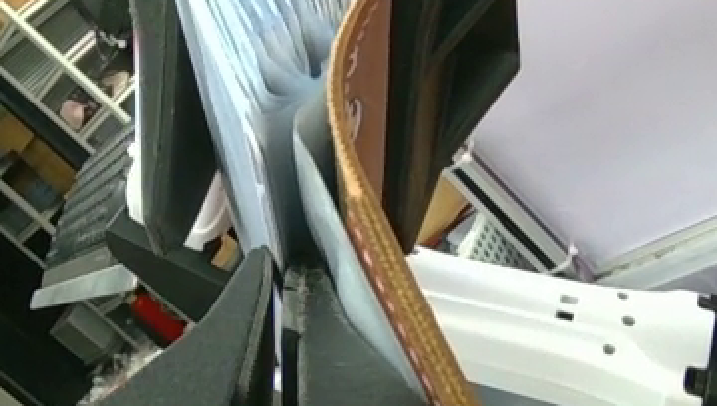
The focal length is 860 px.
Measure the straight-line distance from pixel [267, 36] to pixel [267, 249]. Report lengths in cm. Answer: 3.7 cm
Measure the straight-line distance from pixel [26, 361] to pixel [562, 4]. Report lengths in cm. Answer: 400.3 cm
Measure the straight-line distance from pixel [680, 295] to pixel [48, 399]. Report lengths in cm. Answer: 414.1 cm
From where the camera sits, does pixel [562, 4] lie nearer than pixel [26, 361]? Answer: yes
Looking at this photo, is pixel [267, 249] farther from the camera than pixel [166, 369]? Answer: yes
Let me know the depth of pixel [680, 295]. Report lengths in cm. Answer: 41.4 cm
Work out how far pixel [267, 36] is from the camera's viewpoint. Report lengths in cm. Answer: 14.6 cm
